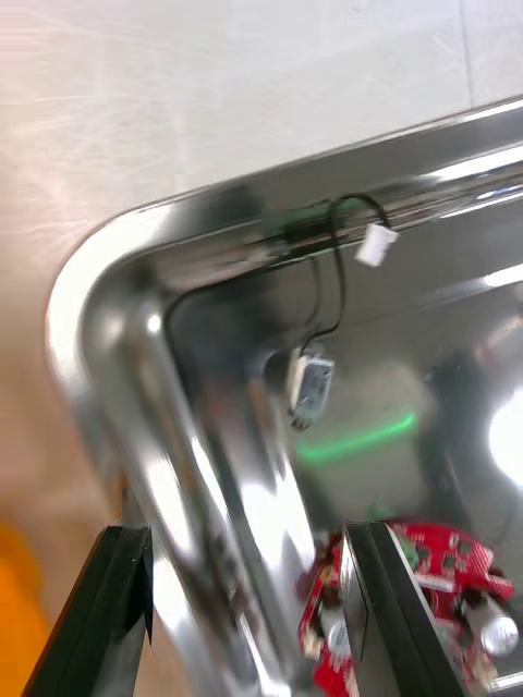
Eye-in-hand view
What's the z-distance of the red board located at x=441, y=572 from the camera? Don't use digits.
Eighteen centimetres

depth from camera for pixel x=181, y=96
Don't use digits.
Thirteen centimetres

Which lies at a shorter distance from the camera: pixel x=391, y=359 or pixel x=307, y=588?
Pixel x=391, y=359

